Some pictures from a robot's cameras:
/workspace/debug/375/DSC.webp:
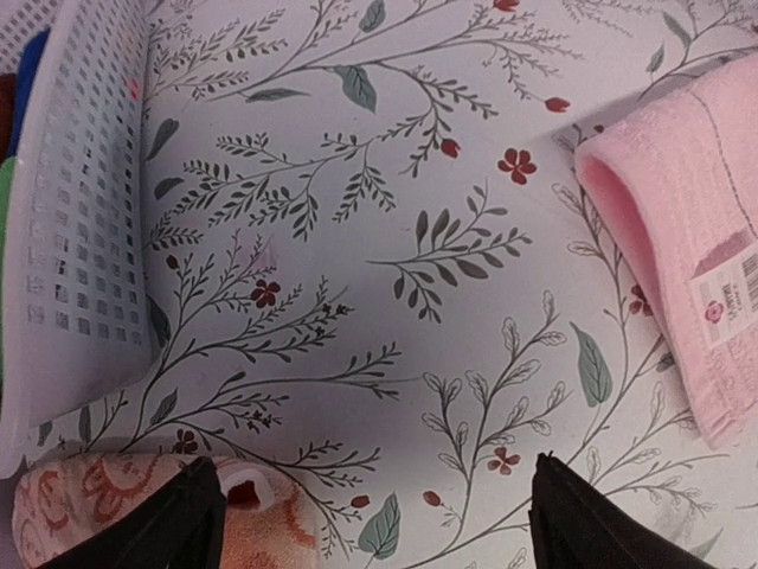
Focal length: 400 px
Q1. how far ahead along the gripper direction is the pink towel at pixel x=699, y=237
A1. Roughly 5.7 centimeters ahead of the tips.

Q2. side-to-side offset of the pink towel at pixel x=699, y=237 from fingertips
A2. Roughly 12.8 centimeters right.

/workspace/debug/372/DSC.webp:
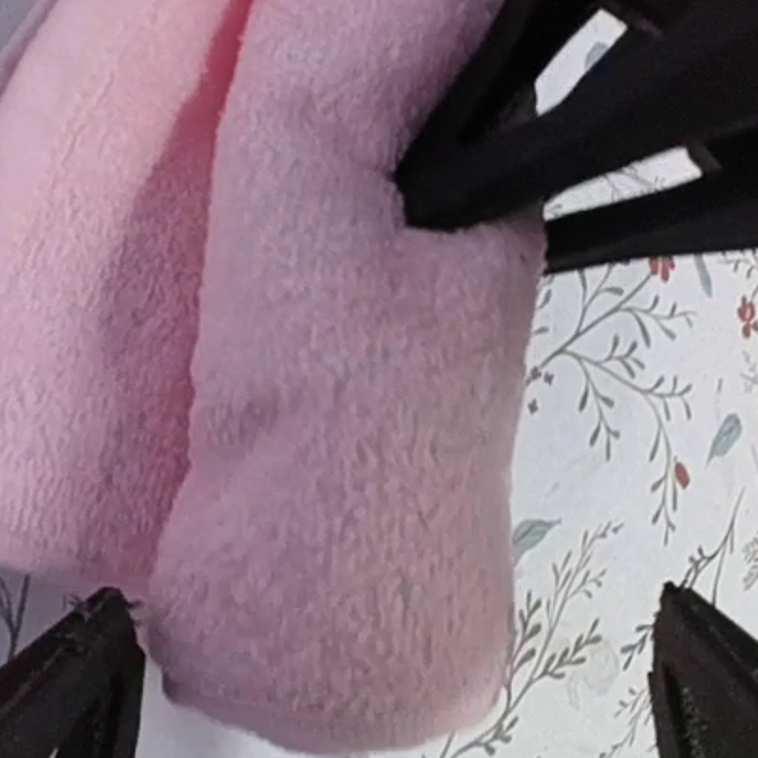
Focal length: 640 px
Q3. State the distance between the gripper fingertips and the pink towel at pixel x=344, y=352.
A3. 4.6 centimeters in a straight line.

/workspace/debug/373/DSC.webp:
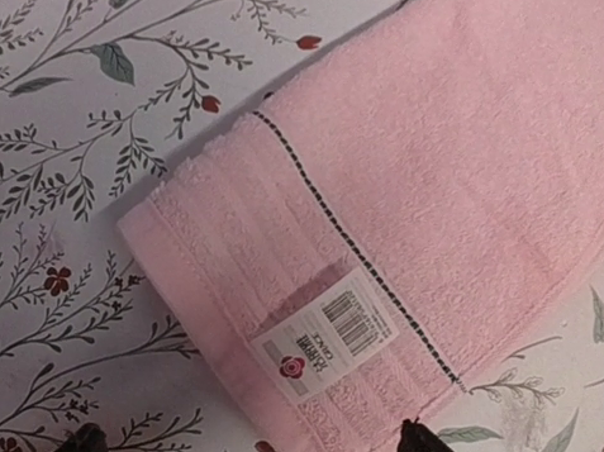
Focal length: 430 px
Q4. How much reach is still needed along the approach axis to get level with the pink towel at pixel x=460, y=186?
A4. About 10.1 centimeters, forward only.

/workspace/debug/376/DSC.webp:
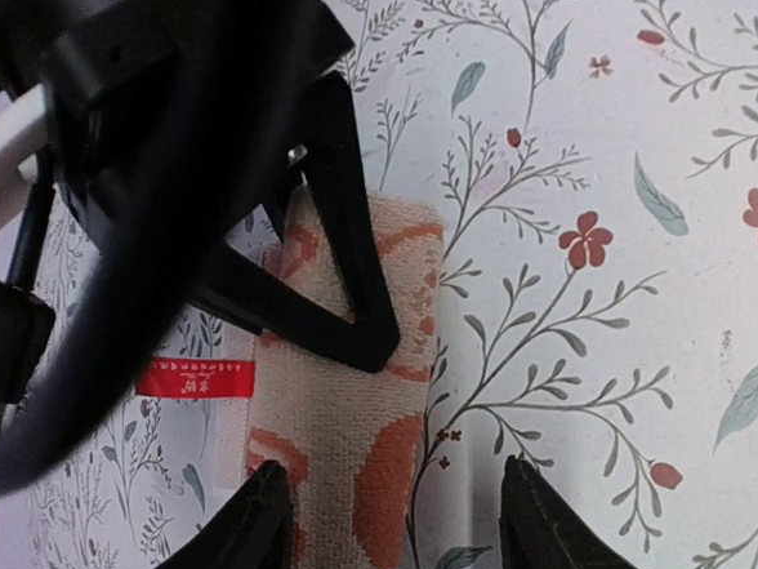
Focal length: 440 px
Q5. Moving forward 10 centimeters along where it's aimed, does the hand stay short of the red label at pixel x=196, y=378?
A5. No

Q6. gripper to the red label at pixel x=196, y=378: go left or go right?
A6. For the red label at pixel x=196, y=378, it's left.

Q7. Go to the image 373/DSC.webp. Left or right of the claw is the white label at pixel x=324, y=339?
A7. For the white label at pixel x=324, y=339, it's right.

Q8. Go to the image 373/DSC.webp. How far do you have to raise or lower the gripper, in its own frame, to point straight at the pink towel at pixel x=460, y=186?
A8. Shift 3.1 centimeters up to line up.

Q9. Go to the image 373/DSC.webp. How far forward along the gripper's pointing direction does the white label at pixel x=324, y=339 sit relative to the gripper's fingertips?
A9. 6.1 centimeters.

